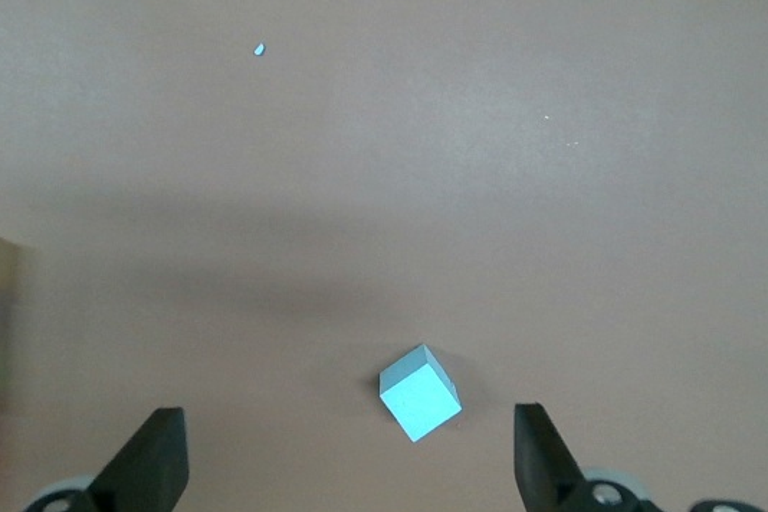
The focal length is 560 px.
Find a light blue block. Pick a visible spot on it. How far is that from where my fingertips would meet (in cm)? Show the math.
Where the fingertips would meet: pixel (352, 412), depth ≈ 16.4 cm
Light blue block: pixel (419, 394), depth ≈ 53.8 cm
Forward = object depth - fingertip depth = 53.8 - 16.4 = 37.4 cm
Right of the fingertips ≈ 4.0 cm
Down from the fingertips ≈ 12.0 cm
Straight-line distance = sqrt(forward^2 + right^2 + down^2) = sqrt(37.4^2 + 4.0^2 + 12.0^2) = 39.5 cm
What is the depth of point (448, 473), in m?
0.606
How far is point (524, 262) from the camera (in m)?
0.587
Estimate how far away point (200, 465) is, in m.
0.609
